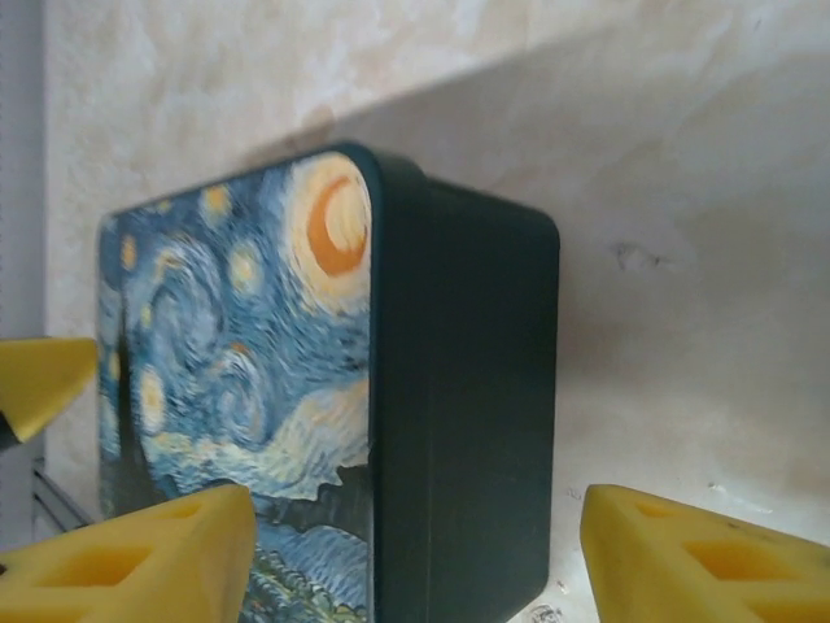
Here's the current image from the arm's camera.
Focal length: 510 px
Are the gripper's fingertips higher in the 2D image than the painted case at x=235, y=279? no
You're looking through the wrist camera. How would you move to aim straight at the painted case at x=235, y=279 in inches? left: 1.9 / up: 0.9
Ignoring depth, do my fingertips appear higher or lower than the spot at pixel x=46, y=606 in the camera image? higher
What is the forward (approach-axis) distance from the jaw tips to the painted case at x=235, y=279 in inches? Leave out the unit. 2.2
